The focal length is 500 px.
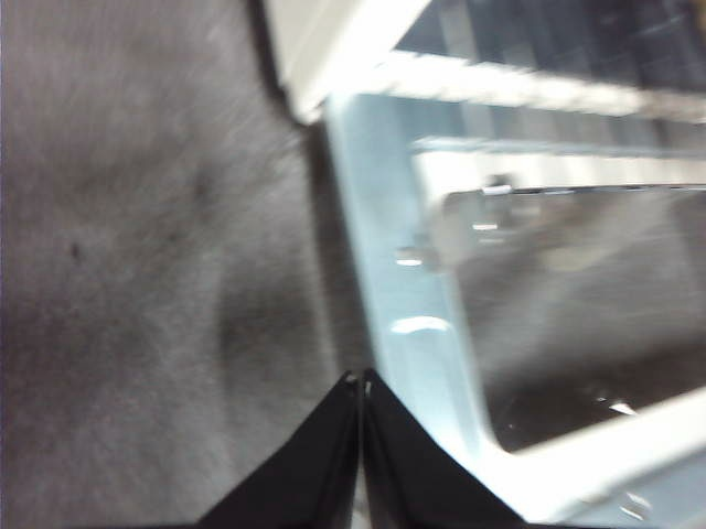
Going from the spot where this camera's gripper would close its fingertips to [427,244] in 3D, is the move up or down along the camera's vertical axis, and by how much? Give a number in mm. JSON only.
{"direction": "up", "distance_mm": 36}

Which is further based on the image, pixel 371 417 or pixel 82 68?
pixel 82 68

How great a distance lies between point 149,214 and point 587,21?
266mm

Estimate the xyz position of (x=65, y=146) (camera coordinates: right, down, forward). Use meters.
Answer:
(-0.094, -0.038, 0.160)

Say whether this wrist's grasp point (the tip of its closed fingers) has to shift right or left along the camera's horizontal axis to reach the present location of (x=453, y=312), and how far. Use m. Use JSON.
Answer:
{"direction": "right", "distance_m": 0.028}

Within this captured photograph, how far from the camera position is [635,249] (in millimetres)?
269

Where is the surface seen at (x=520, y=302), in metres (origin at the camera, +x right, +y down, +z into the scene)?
(0.071, 0.017, 0.224)

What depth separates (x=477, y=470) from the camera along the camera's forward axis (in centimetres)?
14.7

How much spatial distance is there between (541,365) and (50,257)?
0.622ft

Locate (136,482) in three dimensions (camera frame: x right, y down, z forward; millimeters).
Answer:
(-64, 62, 143)

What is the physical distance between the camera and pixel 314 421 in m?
0.102

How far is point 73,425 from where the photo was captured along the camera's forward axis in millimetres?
140

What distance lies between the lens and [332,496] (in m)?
0.086

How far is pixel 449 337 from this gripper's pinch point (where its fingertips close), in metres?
0.041

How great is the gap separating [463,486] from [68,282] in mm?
128

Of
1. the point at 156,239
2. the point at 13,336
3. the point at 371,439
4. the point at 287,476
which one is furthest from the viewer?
the point at 156,239

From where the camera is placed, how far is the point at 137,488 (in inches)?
5.62

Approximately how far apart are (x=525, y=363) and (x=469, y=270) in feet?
0.152

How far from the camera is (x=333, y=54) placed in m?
0.141

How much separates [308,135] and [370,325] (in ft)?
0.297

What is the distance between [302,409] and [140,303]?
2.46 inches

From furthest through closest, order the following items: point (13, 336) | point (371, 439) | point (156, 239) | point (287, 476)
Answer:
point (156, 239) > point (13, 336) > point (371, 439) > point (287, 476)

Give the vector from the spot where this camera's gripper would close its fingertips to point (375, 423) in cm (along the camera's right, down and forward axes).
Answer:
(0.2, 0.2, -2.2)

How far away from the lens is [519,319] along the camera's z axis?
22.1cm

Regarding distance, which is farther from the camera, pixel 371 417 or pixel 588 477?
pixel 588 477

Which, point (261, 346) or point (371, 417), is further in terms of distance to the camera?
point (261, 346)

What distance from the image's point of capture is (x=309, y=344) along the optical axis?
0.578 ft
